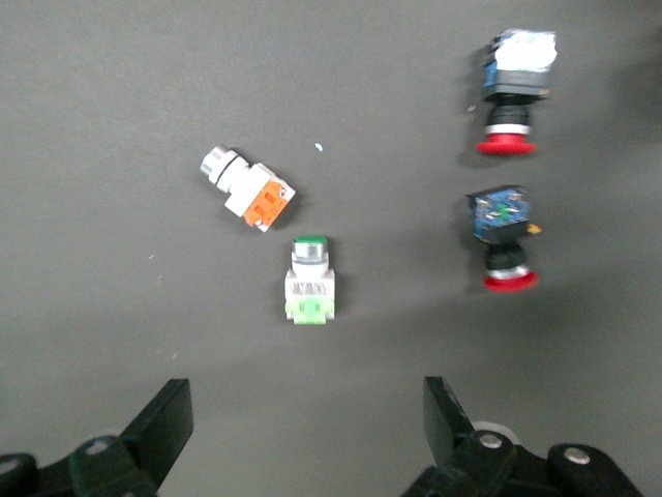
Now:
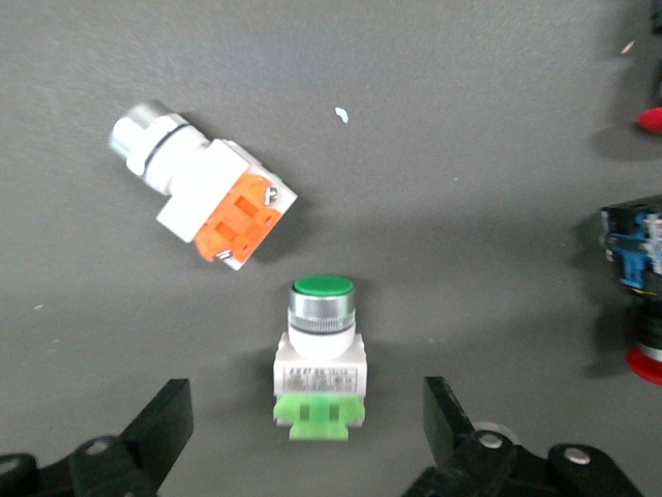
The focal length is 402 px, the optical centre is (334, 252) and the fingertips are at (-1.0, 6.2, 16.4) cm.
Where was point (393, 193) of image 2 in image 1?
[349, 189]
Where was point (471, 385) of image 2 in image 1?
[397, 298]
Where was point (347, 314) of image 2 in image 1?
[323, 253]
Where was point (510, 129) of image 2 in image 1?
[412, 153]
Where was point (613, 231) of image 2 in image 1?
[471, 207]
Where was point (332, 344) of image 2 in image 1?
[316, 269]
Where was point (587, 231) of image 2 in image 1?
[458, 208]
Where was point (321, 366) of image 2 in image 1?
[310, 282]
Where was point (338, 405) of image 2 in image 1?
[320, 303]
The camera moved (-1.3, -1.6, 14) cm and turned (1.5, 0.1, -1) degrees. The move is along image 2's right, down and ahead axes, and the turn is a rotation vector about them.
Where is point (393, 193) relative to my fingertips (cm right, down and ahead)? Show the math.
Match in image 1: (349, 189)
Lens distortion: small
With the camera's turn undone = (349, 189) rotated by (-1.5, -0.1, 1) degrees = (349, 200)
Disparity in x = 349 − 393 = -44 px
Pixels from centre = 349 − 334 = 15 px
Depth = (focal length × move right − pixels from centre × move ahead) ÷ disparity = (402 × (-1.3) − 15 × 14) ÷ (-44) = (-522.6 − 210) ÷ (-44) = -732.6 ÷ (-44) = 16.7 cm
Right of the camera = (x − centre x) × depth ÷ focal length = (393 − 334) × 16.7 ÷ 402 = 2.5 cm
Down from the camera = (y − centre y) × depth ÷ focal length = (193 − 252) × 16.7 ÷ 402 = -2.5 cm
From the fingertips = (right, down, depth) − fingertips = (2.5, -2.5, 16.7) − (-1.0, 6.2, 16.4) = (3.5, -8.7, 0.3) cm
Between the fingers? no
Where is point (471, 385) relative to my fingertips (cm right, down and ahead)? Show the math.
Match in image 1: (397, 298)
Lens distortion: small
With the camera's turn undone = (397, 298) rotated by (-1.5, -0.1, 1) degrees = (396, 310)
Disparity in x = 396 − 471 = -75 px
Pixels from centre = 396 − 334 = 62 px
Depth = (focal length × move right − pixels from centre × move ahead) ÷ disparity = (402 × (-1.3) − 62 × 14) ÷ (-75) = (-522.6 − 868) ÷ (-75) = -1390.6 ÷ (-75) = 18.5 cm
Right of the camera = (x − centre x) × depth ÷ focal length = (471 − 334) × 18.5 ÷ 402 = 6.3 cm
Down from the camera = (y − centre y) × depth ÷ focal length = (385 − 252) × 18.5 ÷ 402 = 6.1 cm
From the fingertips = (right, down, depth) − fingertips = (6.3, 6.1, 18.5) − (-1.0, 6.2, 16.4) = (7.3, -0.1, 2.1) cm
Between the fingers? no
